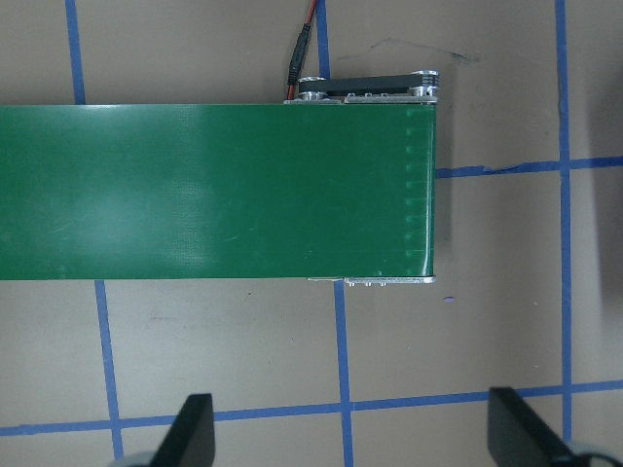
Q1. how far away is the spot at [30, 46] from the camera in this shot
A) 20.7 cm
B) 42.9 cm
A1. B

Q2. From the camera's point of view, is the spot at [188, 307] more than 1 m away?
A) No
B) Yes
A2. A

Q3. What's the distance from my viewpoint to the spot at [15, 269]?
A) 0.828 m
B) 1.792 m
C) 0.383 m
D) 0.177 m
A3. C

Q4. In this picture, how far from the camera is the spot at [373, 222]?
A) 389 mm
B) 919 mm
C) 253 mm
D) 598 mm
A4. A

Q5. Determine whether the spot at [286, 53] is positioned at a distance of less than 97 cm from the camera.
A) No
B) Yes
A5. B

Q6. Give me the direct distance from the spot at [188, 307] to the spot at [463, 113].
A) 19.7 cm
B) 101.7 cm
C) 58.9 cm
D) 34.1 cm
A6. D

